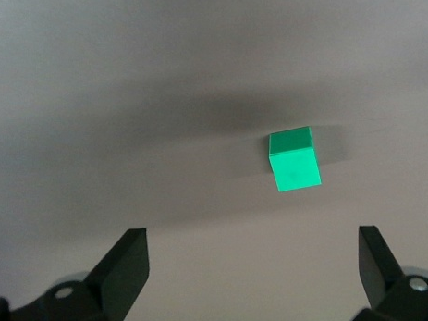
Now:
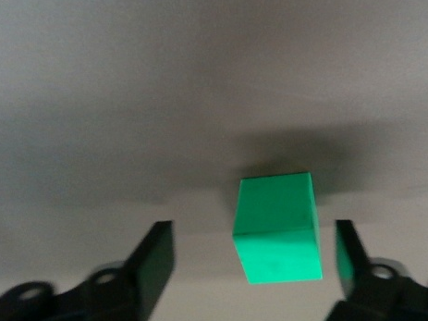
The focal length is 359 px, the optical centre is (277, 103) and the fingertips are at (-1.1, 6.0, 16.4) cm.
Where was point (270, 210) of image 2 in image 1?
[288, 144]
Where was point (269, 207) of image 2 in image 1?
[287, 142]
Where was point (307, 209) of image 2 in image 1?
[309, 141]
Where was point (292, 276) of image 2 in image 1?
[304, 182]
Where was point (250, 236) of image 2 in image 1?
[279, 153]
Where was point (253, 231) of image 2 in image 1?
[280, 153]
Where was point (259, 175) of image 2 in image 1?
[280, 130]
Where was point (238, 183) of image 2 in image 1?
[268, 136]
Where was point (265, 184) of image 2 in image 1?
[284, 133]
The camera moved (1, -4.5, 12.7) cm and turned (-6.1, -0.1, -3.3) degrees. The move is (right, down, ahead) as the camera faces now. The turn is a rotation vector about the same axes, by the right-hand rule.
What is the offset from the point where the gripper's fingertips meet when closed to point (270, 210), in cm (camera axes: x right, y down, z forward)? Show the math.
Match in image 1: (288, 144)
Lens distortion: small
With the camera's turn undone = (288, 144) rotated by (6.1, 0.1, 3.3) degrees = (287, 106)
Parallax in y = 106 - 210 = -104 px
Pixels from centre = 106 - 103 = 3 px
Depth = (focal length · move down - pixels from centre · move ahead) / parallax = (359 · (-4.5) - 3 · 12.7) / (-104) = (-1615.5 - 38.1) / (-104) = -1653.6 / (-104) = 15.9 cm
Right of the camera = (x - centre x) · depth / focal length = (270 - 277) · 15.9 / 359 = -0.3 cm
Down from the camera = (y - centre y) · depth / focal length = (210 - 103) · 15.9 / 359 = 4.7 cm
From the fingertips = (right, down, depth) - fingertips = (-0.3, 4.7, 15.9) - (-1.1, 6.0, 16.4) = (0.8, -1.3, -0.5) cm
Is that point where the fingertips would close? maybe
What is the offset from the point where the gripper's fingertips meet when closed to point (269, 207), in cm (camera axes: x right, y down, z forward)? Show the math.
Match in image 1: (287, 142)
Lens distortion: small
With the camera's turn undone = (287, 142) rotated by (6.1, 0.1, 3.3) degrees = (286, 104)
Parallax in y = 104 - 207 = -103 px
Pixels from centre = 104 - 103 = 1 px
Depth = (focal length · move down - pixels from centre · move ahead) / parallax = (359 · (-4.5) - 1 · 12.7) / (-103) = (-1615.5 - 12.7) / (-103) = -1628.2 / (-103) = 15.8 cm
Right of the camera = (x - centre x) · depth / focal length = (269 - 277) · 15.8 / 359 = -0.4 cm
Down from the camera = (y - centre y) · depth / focal length = (207 - 103) · 15.8 / 359 = 4.6 cm
From the fingertips = (right, down, depth) - fingertips = (-0.4, 4.6, 15.8) - (-1.1, 6.0, 16.4) = (0.7, -1.4, -0.6) cm
Is that point where the fingertips would close? maybe
